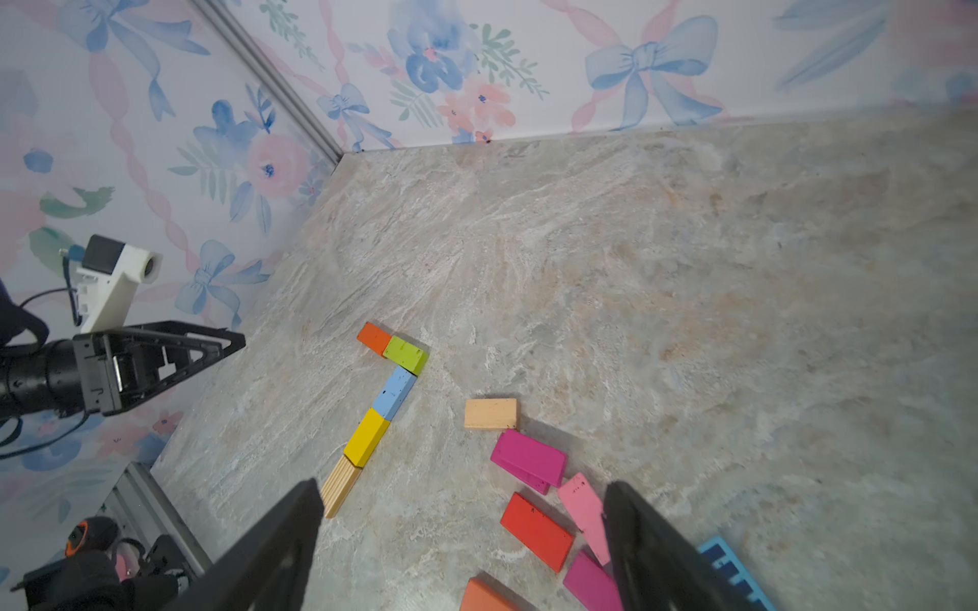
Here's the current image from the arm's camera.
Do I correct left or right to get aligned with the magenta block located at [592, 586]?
right
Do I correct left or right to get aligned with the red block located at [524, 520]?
right
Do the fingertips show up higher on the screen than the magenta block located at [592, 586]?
yes
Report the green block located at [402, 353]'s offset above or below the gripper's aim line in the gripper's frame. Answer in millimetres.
170 millimetres down
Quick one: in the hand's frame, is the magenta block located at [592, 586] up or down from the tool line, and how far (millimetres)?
223 millimetres down
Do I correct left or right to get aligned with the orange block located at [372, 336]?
left
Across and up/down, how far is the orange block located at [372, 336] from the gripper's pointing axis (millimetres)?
142 millimetres left and 171 millimetres down
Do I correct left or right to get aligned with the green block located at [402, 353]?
left
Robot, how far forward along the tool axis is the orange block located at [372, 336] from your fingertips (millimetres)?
362 millimetres
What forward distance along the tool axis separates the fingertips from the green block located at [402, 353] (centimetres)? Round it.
32 centimetres
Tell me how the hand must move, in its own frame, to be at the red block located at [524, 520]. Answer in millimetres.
51 millimetres right, 217 millimetres down and 137 millimetres forward
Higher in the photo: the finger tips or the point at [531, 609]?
the finger tips
